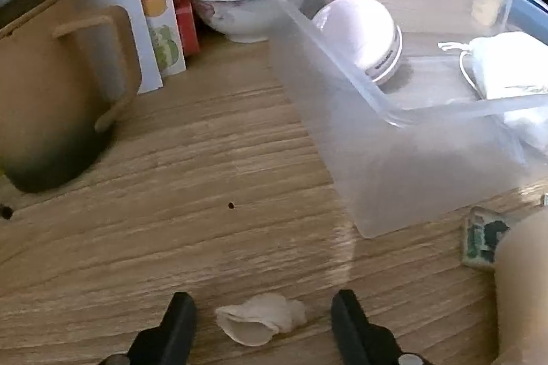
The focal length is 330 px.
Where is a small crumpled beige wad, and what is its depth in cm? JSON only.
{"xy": [260, 326], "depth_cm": 11.9}
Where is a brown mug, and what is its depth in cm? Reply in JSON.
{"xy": [35, 85], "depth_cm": 12.1}
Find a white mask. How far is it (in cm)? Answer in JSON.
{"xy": [528, 71], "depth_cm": 14.6}
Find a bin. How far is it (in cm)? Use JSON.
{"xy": [426, 149], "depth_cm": 9.8}
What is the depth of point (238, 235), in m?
0.149
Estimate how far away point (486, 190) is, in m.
0.144
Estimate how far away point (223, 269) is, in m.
0.140
